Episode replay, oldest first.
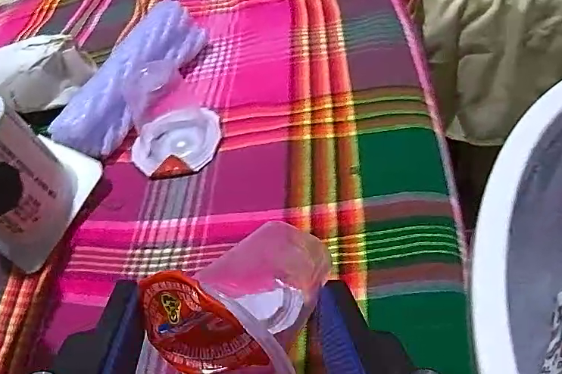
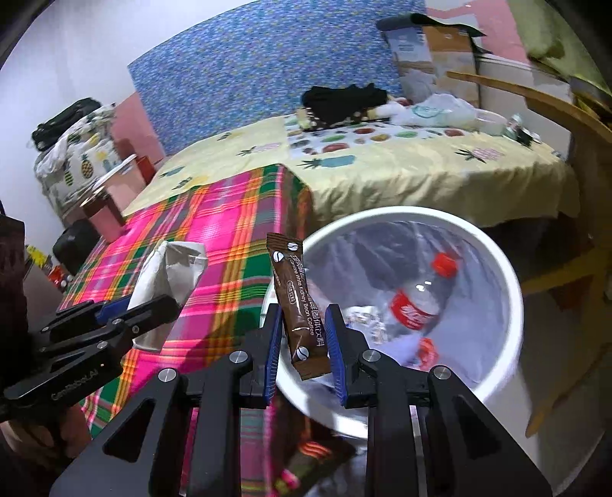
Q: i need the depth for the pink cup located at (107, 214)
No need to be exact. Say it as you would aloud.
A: Seventeen inches.
